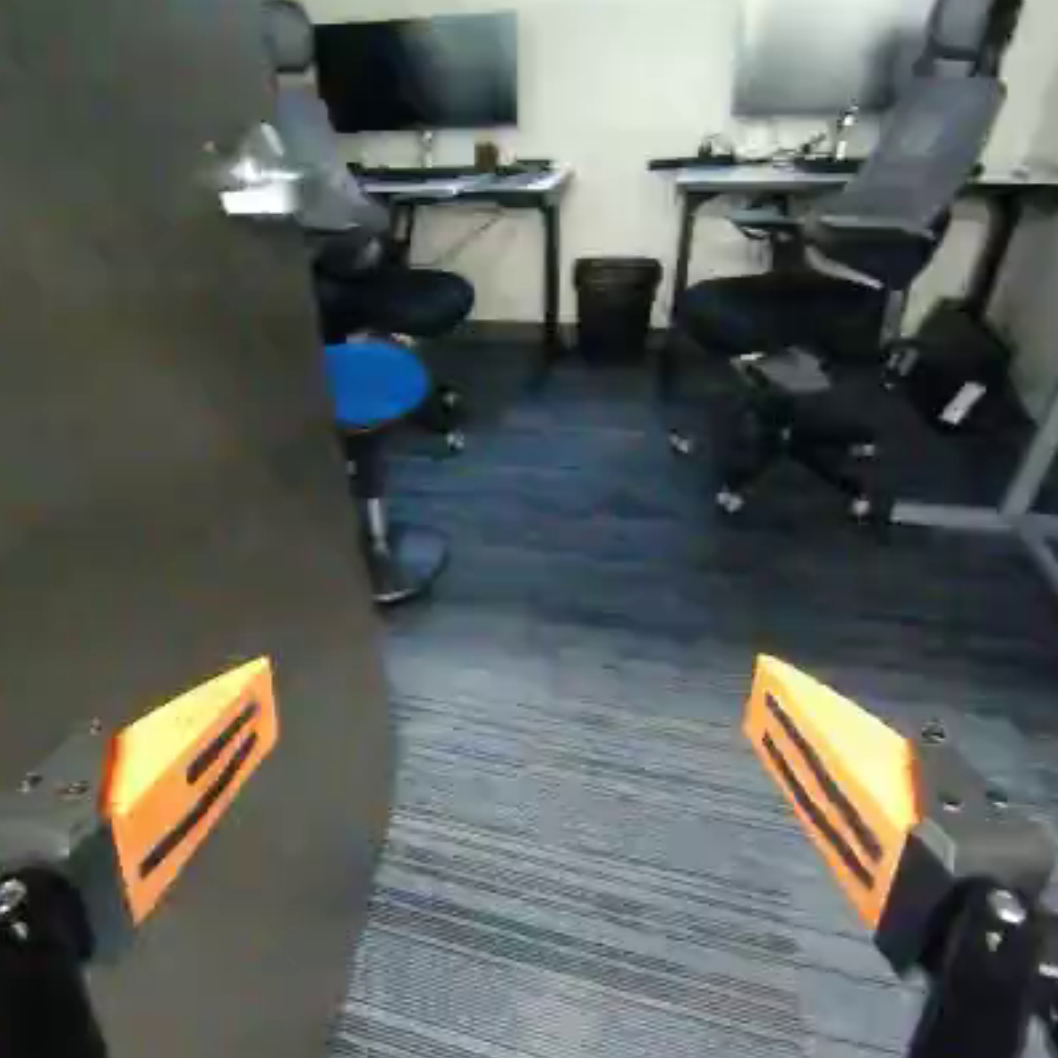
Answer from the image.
Planning a pinch grasp on the black bin seen at x=614, y=283: how wide is it? Measure in m. Roughly is fine. -> 0.3 m
What's the z-distance of the black bin seen at x=614, y=283 from the camera? Measure in m. Roughly is fine. -> 2.7 m
I want to know how far the black bin seen at x=614, y=283 is from the blue stool seen at x=377, y=377. Measure in m. Roughly is fine. -> 1.7 m
